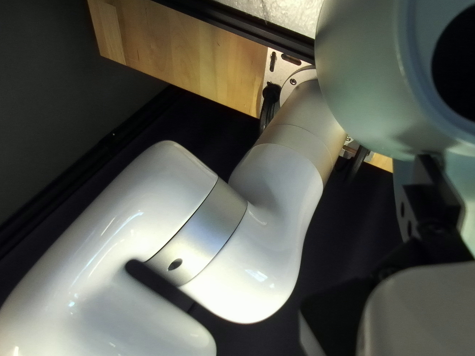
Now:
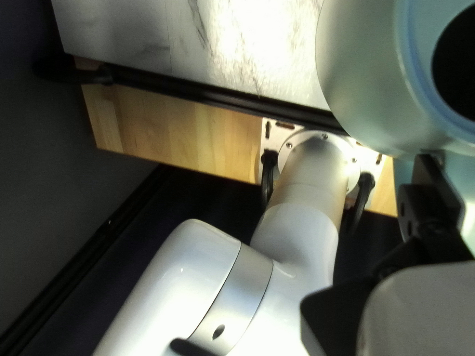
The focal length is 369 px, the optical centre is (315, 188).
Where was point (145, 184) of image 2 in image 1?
[154, 101]
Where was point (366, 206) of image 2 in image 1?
[366, 159]
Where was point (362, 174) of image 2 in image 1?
hidden
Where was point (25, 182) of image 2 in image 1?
[22, 81]
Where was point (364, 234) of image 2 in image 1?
[367, 187]
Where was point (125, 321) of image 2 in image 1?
[80, 239]
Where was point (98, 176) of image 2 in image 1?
[103, 86]
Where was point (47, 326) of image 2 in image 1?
[44, 225]
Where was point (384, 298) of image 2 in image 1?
on the gripper
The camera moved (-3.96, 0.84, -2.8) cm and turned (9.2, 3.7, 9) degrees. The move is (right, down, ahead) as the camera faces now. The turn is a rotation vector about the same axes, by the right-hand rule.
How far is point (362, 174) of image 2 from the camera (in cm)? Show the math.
Same point in image 1: hidden, so can't triangulate
Depth by eye ≈ 56.1 cm
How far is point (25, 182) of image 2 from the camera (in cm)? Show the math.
Same point in image 1: (22, 81)
Lens distortion: small
Without the rotation = (22, 81) rotated by (-9.2, -3.7, -9) degrees = (-20, 188)
Parallax in x = -20 − 25 = -45 px
Pixels from centre = -20 − 315 = -335 px
Depth = (focal length × move right − pixels from centre × move ahead) ÷ parallax = (369 × (-3.96) − (-335) × (-2.8)) ÷ (-45) = (-1461.24 − 938) ÷ (-45) = -2399.24 ÷ (-45) = 53.3 cm
